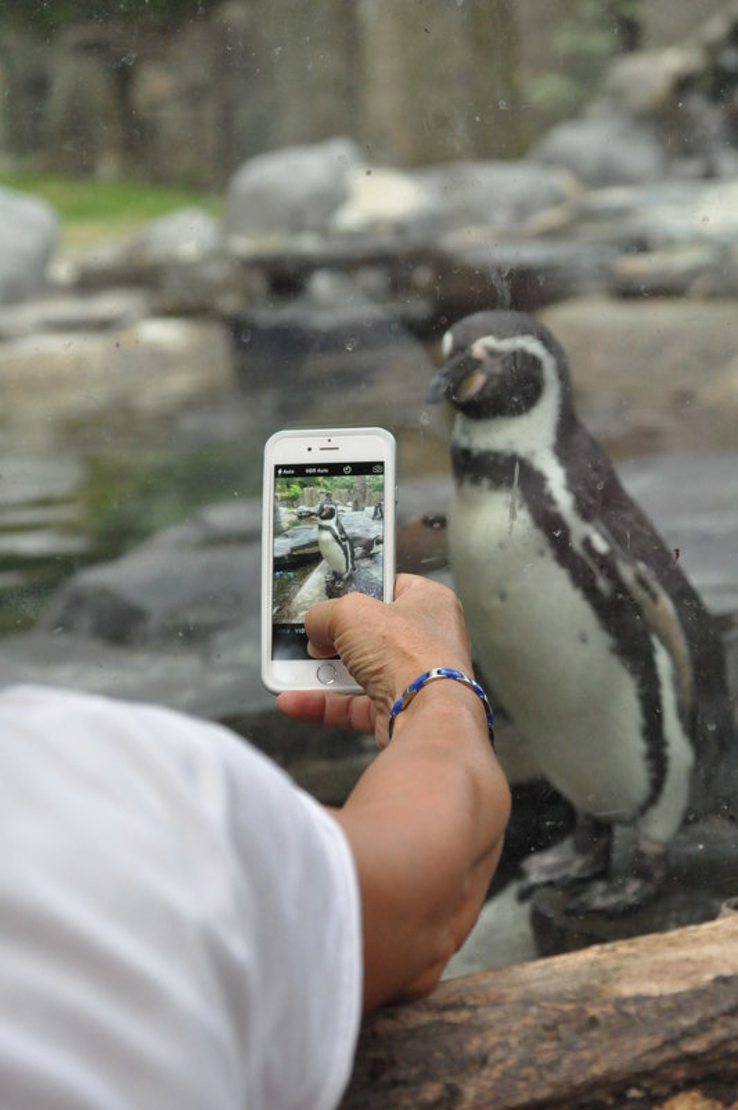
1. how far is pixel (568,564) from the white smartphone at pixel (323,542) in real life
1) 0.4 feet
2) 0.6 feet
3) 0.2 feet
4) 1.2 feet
4
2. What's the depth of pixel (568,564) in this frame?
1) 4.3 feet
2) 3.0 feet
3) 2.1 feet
1
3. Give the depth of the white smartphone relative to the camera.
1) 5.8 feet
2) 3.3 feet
2
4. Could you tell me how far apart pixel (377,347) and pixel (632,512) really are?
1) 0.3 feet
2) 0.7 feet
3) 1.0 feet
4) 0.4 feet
2
